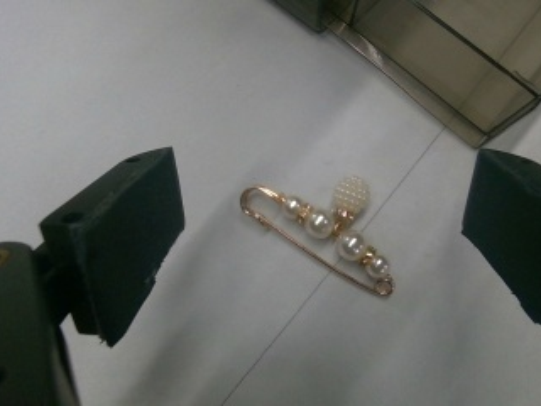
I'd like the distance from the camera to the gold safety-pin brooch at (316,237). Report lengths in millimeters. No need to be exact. approx. 118 millimetres
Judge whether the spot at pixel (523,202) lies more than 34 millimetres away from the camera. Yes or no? yes
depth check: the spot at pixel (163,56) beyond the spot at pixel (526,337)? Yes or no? yes
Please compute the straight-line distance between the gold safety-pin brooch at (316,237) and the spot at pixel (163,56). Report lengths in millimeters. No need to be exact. approx. 90 millimetres
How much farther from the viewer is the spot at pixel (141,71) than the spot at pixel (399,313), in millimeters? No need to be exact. approx. 27 millimetres
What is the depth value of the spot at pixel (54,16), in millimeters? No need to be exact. approx. 149 millimetres
